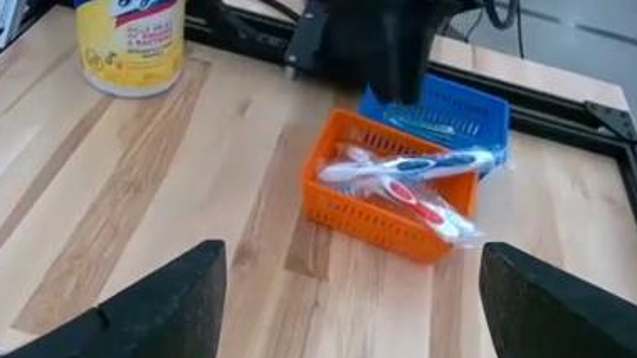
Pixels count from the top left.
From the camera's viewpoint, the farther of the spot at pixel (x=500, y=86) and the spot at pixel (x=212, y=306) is the spot at pixel (x=500, y=86).
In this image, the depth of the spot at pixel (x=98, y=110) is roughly 0.55 m.
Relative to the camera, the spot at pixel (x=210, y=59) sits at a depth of 0.65 m.
